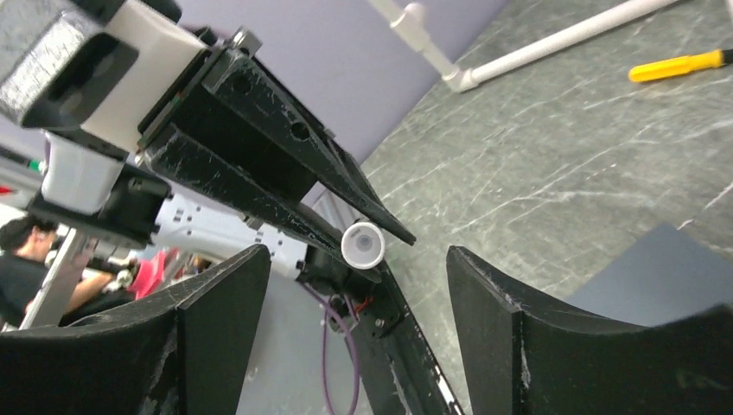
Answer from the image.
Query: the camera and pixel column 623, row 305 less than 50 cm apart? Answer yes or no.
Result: Yes
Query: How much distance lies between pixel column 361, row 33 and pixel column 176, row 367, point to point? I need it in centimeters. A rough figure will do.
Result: 69 cm
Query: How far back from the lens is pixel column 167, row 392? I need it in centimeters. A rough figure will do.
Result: 8 cm
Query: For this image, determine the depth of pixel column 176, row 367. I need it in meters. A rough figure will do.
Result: 0.08 m
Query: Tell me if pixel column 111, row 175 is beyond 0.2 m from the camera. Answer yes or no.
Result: Yes
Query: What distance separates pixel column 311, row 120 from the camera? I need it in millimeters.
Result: 209 mm
